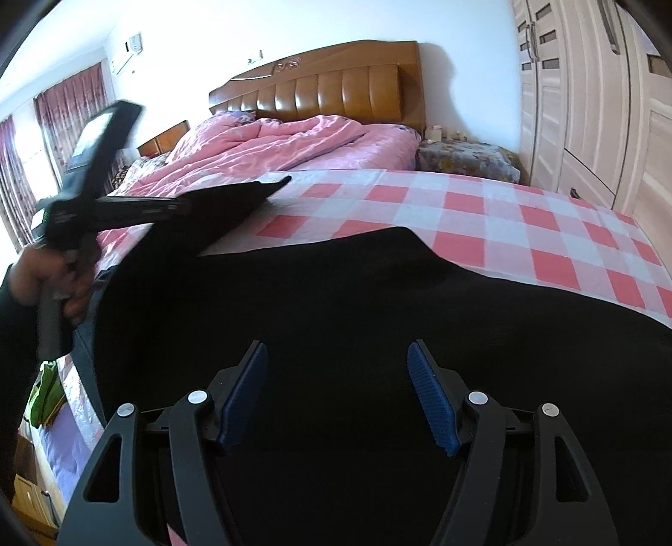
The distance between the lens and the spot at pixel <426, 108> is 1287 mm.
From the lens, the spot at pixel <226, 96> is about 1681 mm away.
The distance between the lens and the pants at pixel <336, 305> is 206 mm.
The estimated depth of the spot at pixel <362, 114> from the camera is 1339 mm.
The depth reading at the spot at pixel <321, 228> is 321 mm.
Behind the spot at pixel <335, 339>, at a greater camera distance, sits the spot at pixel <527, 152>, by 791 mm.
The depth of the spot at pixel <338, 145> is 1035 mm.
